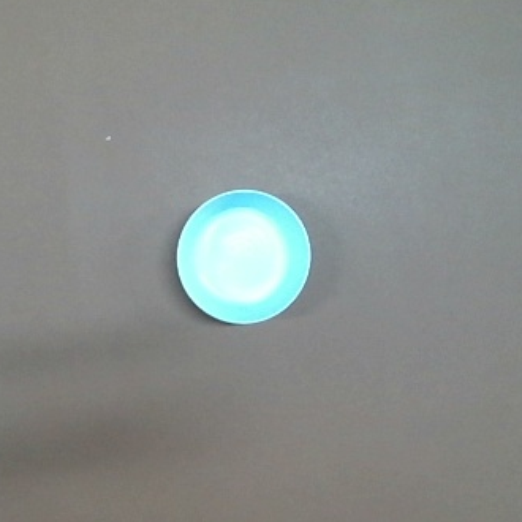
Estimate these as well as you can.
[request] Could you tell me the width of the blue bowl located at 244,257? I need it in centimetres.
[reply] About 12.6cm, judging by the image.
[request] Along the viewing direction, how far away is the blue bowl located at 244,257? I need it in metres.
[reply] The blue bowl located at 244,257 sits about 0.588m away.
